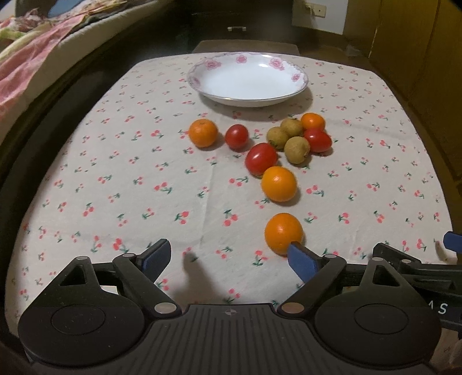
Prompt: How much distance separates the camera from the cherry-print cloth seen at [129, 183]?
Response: Roughly 23 cm

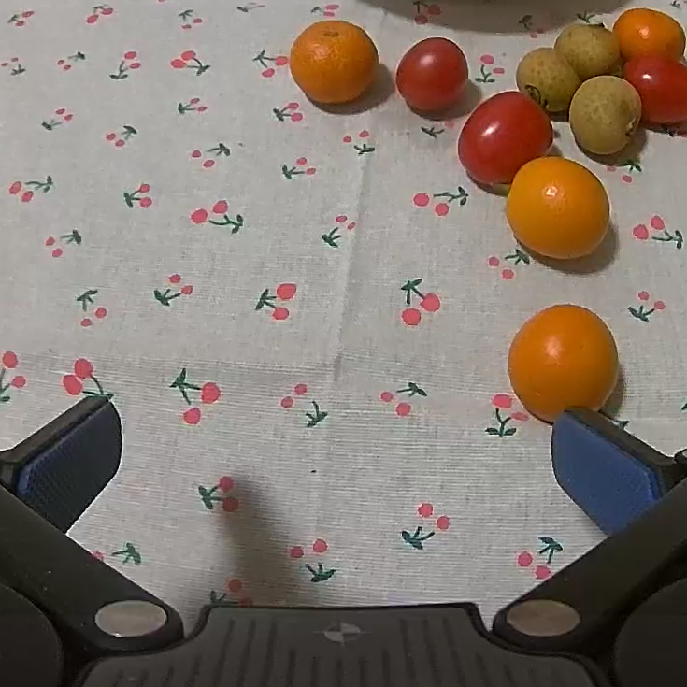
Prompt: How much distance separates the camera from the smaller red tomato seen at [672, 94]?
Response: Roughly 25 cm

